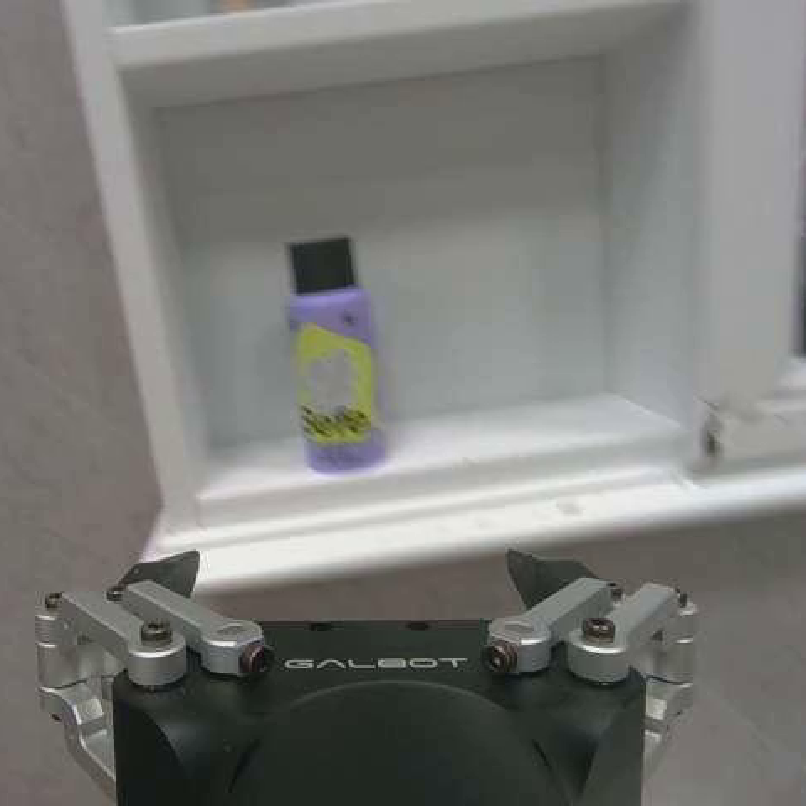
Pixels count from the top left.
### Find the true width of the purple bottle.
~3.9 cm.

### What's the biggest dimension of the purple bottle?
~11.8 cm.

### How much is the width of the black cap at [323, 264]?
~3.1 cm.

